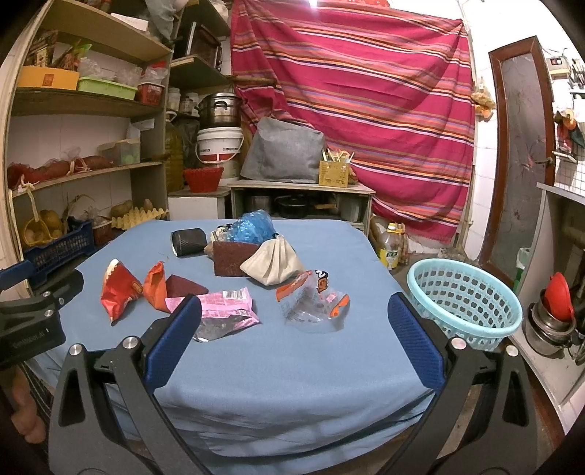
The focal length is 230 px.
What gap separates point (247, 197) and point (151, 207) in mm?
552

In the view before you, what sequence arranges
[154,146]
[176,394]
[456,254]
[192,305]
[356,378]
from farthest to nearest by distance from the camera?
[456,254]
[154,146]
[356,378]
[176,394]
[192,305]

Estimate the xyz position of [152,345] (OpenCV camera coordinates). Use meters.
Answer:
(-0.050, 0.040, 0.062)

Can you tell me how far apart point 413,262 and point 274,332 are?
5.151 feet

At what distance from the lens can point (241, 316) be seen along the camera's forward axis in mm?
272

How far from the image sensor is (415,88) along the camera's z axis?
1.16 meters

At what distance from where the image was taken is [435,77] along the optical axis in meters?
1.12

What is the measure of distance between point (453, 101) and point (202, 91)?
1.88 metres

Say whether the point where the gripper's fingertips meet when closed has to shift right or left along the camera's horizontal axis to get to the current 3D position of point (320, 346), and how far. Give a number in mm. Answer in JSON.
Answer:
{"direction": "right", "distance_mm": 33}

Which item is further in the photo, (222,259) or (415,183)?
(415,183)

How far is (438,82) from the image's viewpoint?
1.14 meters

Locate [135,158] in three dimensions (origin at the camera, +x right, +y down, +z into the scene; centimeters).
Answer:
(-74.7, -35.2, 84.1)

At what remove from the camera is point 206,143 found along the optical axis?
4.064 ft

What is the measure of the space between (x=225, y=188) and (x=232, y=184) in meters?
0.08

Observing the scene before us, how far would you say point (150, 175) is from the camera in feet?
3.34

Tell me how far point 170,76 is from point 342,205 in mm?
1301

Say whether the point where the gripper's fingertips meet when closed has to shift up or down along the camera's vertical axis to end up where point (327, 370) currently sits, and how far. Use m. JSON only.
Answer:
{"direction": "down", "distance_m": 0.113}

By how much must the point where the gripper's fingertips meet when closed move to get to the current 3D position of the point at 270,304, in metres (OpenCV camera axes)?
(-0.034, 0.071, 0.195)

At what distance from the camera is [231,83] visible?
4.351 ft

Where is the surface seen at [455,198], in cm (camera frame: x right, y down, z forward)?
(128.5, -27.3, 142.9)

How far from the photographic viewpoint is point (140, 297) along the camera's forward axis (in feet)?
1.01

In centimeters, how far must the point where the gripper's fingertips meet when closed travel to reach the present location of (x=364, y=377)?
15.8

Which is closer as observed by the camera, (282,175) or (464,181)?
(282,175)

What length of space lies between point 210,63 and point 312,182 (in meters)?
1.10

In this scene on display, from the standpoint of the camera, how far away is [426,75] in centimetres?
110.6

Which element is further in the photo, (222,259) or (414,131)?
(414,131)

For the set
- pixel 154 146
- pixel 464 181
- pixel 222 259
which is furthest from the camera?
pixel 464 181
